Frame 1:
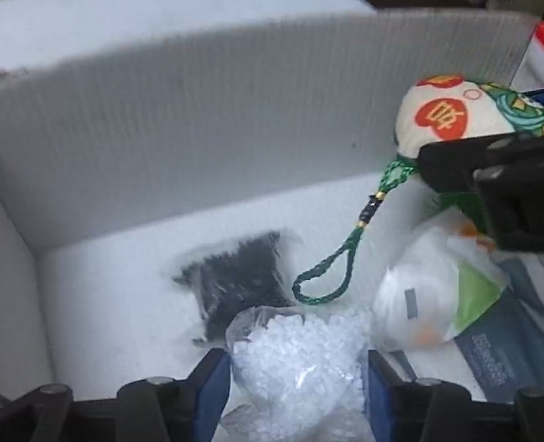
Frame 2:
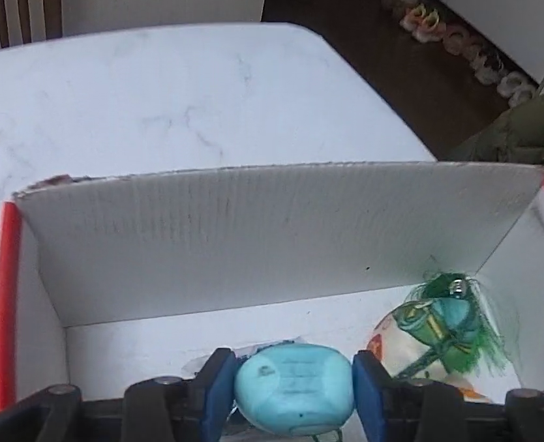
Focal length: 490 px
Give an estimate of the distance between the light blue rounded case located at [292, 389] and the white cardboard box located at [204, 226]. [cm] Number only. 10.5
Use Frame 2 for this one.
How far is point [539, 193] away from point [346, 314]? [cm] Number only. 13.8
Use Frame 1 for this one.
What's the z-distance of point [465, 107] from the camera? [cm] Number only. 17.1
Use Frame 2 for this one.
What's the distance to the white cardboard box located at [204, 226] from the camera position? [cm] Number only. 22.2
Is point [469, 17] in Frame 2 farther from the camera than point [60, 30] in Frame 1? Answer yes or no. yes
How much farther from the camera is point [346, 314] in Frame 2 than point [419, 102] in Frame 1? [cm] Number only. 10.4
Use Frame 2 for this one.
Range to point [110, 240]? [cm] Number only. 21.3
